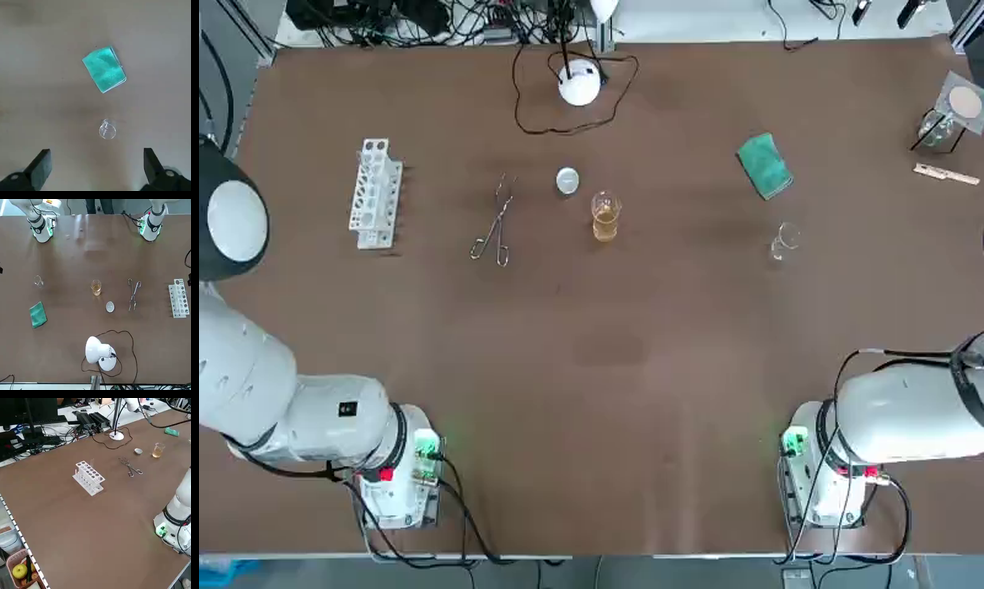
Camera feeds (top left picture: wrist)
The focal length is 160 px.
Depth estimate for the folded green cloth at (103,69), please. Reply in plain English. From the viewpoint of this photo, the folded green cloth at (103,69) is 57.2 centimetres away.
